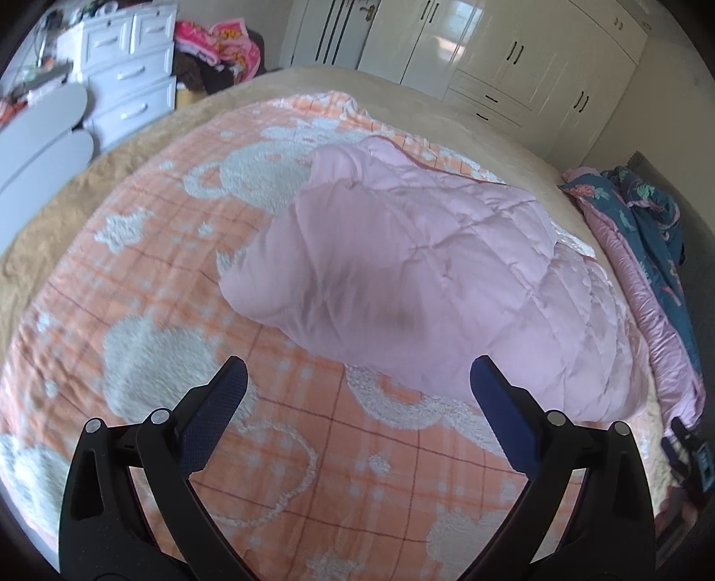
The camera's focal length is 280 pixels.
Q: Give me the range from the camera to the point at (233, 67). Use a full sentence.
A: The depth of the point at (233, 67) is 1146 millimetres.
Q: Estimate the distance between the camera and the point at (462, 268). Use a full sentence.
A: The estimated depth of the point at (462, 268) from the camera is 179 millimetres.
Q: At what distance from the camera does the point at (168, 106) appear? Use a full sentence.
A: The point at (168, 106) lies at roughly 889 millimetres from the camera.
Q: Report the depth value at the point at (401, 50). Use a full sentence.
A: The image puts the point at (401, 50) at a depth of 1657 millimetres.
Q: Guess how far the point at (563, 194) is from the lens. Use a full sentence.
A: From the viewpoint of this photo, the point at (563, 194) is 973 millimetres away.
Q: Camera-to-point at (554, 298) range? Use a full sentence.
A: The point at (554, 298) is at a depth of 189 millimetres.
